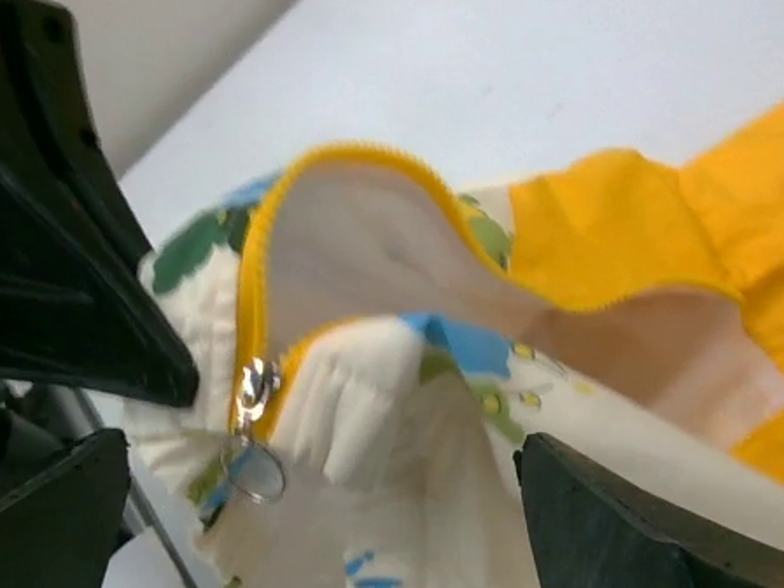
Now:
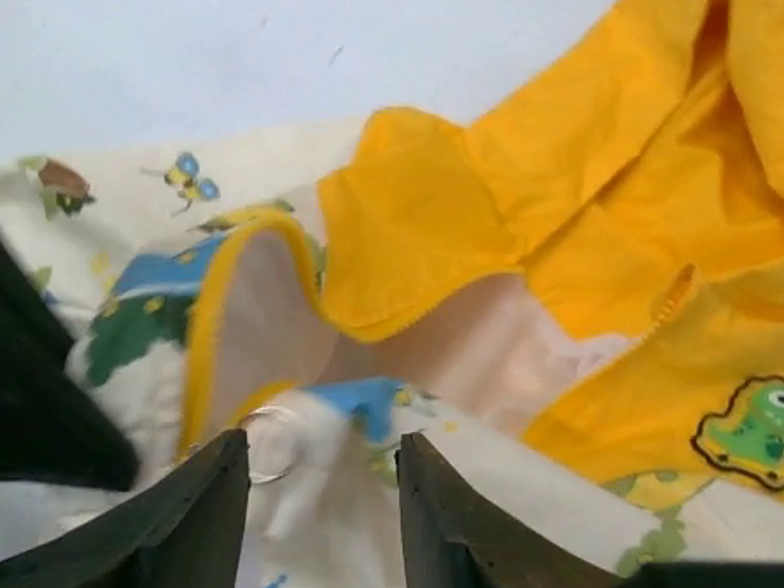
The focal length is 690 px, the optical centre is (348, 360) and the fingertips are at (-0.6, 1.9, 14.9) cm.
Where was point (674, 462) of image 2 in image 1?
out of view
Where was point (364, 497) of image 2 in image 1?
[473, 470]
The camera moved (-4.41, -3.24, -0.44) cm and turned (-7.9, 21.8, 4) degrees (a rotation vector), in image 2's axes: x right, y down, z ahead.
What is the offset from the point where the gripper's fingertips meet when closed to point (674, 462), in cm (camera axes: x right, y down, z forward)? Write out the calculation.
Match in image 1: out of view, so can't triangulate
Estimated depth ≈ 29.9 cm
Right of the camera ≈ 14.3 cm
Down from the camera ≈ 4.5 cm
From the fingertips = (right, down, depth) − fingertips = (14.3, 4.5, 29.9) − (-0.6, 1.9, 14.9) = (14.9, 2.6, 15.0) cm
Would the fingertips close on that exact spot? no
